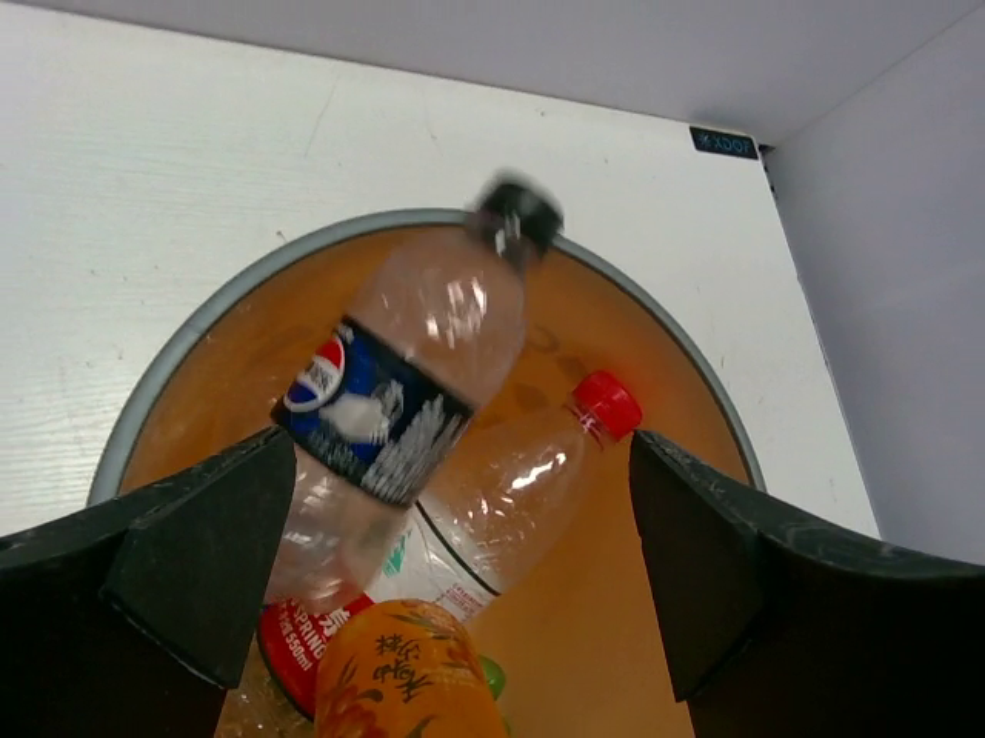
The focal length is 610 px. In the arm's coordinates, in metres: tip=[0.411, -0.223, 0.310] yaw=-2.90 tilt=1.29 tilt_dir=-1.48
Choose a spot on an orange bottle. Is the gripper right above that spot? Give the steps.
Orange bottle: pixel (397, 672)
Where the gripper would land: (379, 487)
Gap right in the image ≈ 0.013 m
Gap up in the image ≈ -0.059 m
Image right, in the arm's axes = (cos(yaw), sin(yaw)) = (cos(-2.90), sin(-2.90)) = (-0.971, -0.239)
Image up, in the arm's axes = (-sin(yaw), cos(yaw)) = (0.239, -0.971)
Move = gap right × image right + gap up × image up = 0.013 × (-0.971, -0.239) + (-0.059) × (0.239, -0.971) = (-0.027, 0.054) m
New position = tip + move = (0.411, -0.223) + (-0.027, 0.054) = (0.384, -0.169) m
Length of the move = √((-0.027)² + 0.054²) = 0.060 m
Lined up (within 0.02 m)? 0.060 ≥ 0.02, so no
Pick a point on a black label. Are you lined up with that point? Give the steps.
Black label: pixel (363, 411)
Where the gripper would land: (379, 487)
Gap right in the image ≈ -0.010 m
Gap up in the image ≈ 0.022 m
Image right, in the arm's axes = (cos(yaw), sin(yaw)) = (cos(-2.90), sin(-2.90)) = (-0.971, -0.239)
Image up, in the arm's axes = (-sin(yaw), cos(yaw)) = (0.239, -0.971)
Move = gap right × image right + gap up × image up = -0.010 × (-0.971, -0.239) + 0.022 × (0.239, -0.971) = (0.015, -0.019) m
New position = tip + move = (0.411, -0.223) + (0.015, -0.019) = (0.426, -0.242) m
Length of the move = √(0.015² + (-0.019)²) = 0.024 m
Lined up (within 0.02 m)? 0.024 ≥ 0.02, so no
